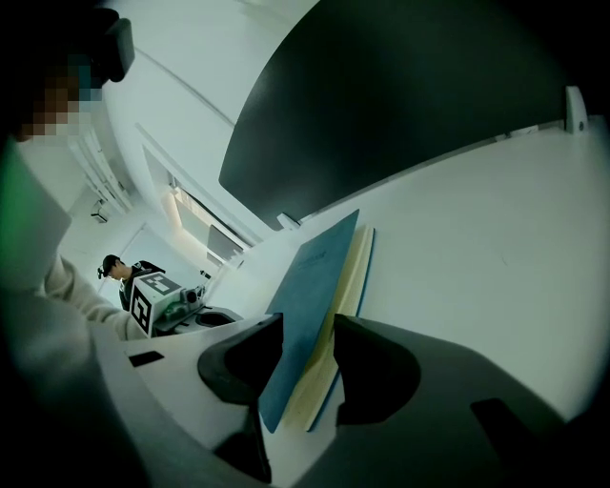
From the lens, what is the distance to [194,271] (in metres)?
2.18

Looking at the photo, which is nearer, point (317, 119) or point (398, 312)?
point (398, 312)

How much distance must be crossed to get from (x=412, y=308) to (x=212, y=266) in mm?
2917

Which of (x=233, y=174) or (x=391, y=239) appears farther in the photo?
(x=233, y=174)

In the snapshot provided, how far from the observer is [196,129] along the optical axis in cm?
36.5

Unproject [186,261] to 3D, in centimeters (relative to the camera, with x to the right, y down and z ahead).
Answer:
(-213.3, 33.1, 212.0)

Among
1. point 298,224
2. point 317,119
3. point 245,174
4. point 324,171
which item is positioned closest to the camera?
point 317,119

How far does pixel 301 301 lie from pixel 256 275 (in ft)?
0.96

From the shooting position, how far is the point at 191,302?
18.9 cm

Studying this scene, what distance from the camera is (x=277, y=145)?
0.729 feet

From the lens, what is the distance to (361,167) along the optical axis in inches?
7.99

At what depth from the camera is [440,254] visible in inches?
3.70

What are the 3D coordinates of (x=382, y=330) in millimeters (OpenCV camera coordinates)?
(41, 47, 65)

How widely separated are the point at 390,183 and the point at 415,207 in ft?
0.28

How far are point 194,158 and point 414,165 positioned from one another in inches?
30.34

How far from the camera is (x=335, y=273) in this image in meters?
0.14

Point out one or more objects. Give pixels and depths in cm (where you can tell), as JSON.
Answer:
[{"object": "pale pages", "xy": [344, 285]}, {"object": "notebook", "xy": [310, 306], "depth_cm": 12.8}]

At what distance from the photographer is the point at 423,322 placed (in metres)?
0.08
